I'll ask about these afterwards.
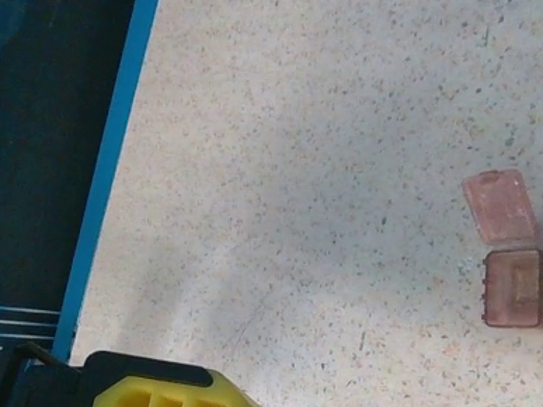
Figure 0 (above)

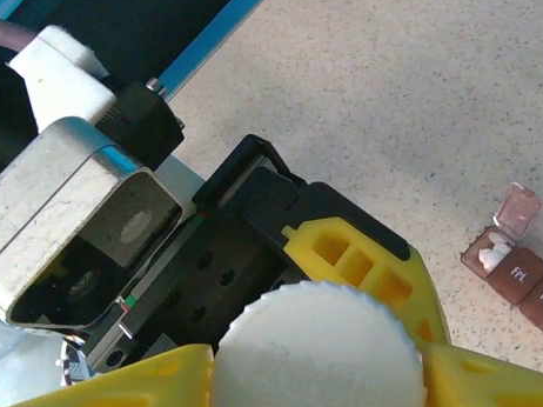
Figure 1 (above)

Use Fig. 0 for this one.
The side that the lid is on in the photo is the right.
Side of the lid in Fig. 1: right.
